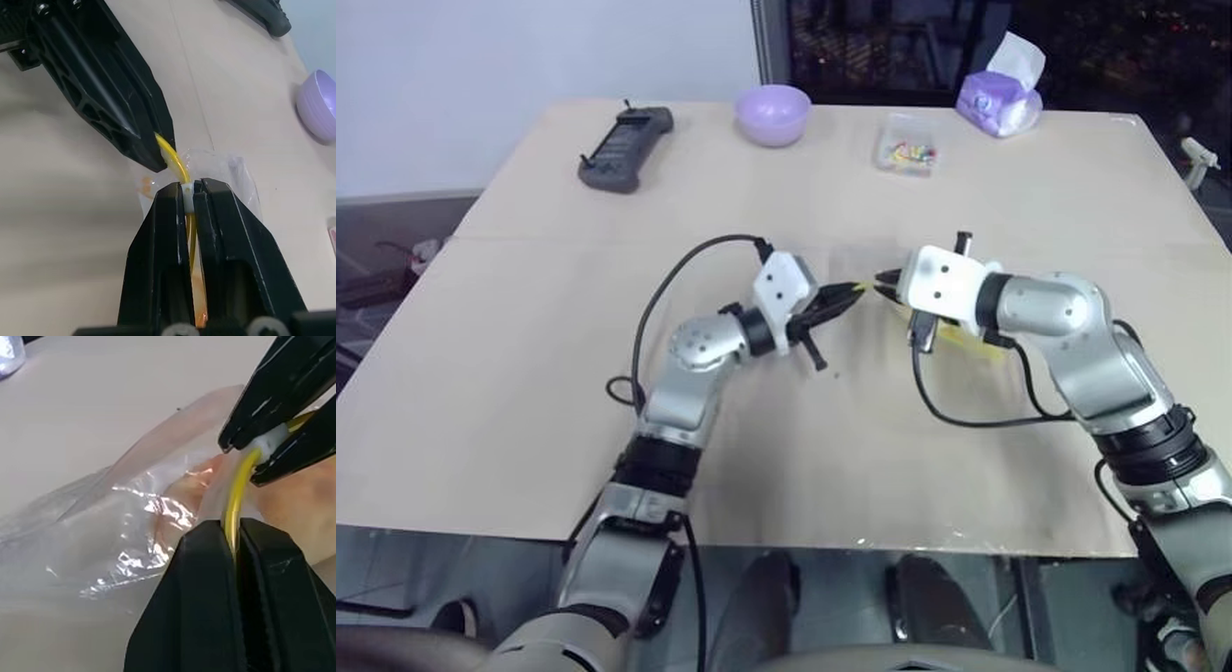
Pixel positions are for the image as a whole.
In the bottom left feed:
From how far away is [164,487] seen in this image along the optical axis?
153mm

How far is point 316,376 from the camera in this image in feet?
0.35

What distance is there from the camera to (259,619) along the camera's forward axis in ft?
0.23

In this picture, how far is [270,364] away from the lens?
0.357 feet

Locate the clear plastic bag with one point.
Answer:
(96, 536)

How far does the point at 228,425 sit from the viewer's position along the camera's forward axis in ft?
0.39

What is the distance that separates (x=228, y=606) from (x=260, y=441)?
0.200ft

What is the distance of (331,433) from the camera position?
0.11 metres

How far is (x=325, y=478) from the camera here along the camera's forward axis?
145mm

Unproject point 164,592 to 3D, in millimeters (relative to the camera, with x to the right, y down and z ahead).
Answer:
(0, 14, 74)

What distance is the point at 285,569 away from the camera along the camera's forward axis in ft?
0.24

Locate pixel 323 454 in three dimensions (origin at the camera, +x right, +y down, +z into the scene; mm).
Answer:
(38, -12, 114)

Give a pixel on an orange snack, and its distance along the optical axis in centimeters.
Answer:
[315, 498], 14.6 centimeters
